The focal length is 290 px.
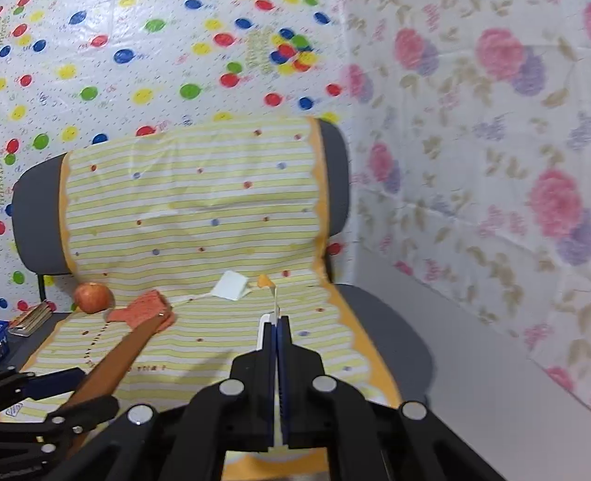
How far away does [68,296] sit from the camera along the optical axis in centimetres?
64.2

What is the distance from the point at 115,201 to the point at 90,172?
0.103 meters

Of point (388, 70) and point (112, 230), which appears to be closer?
point (112, 230)

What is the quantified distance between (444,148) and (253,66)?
1.702 ft

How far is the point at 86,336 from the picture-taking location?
1.301 ft

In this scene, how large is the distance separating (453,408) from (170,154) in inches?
34.62

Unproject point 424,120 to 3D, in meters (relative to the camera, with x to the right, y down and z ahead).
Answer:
(0.298, -0.276, 0.571)

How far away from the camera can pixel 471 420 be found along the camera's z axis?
0.492 metres

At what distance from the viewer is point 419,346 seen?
1.211 feet

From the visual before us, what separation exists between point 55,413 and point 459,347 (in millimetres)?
704

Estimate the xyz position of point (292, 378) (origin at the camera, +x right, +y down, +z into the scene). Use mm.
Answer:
(0, 42, 81)

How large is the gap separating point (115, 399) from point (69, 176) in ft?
1.876

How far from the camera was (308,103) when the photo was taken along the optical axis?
2.475 feet

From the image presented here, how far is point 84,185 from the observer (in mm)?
484

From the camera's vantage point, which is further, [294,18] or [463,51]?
[294,18]

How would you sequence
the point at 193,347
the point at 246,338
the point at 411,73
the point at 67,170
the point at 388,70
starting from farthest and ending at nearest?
1. the point at 388,70
2. the point at 411,73
3. the point at 67,170
4. the point at 246,338
5. the point at 193,347

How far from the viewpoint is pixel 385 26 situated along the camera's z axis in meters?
0.576

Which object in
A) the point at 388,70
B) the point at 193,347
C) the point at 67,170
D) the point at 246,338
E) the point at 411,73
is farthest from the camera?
the point at 388,70

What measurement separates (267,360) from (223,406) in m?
0.027

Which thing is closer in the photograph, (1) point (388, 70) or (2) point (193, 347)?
(2) point (193, 347)

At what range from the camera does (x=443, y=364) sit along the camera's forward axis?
1.975ft

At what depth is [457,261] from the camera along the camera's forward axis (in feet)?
1.819

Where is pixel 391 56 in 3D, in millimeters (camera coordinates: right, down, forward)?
(254, -473, 603)
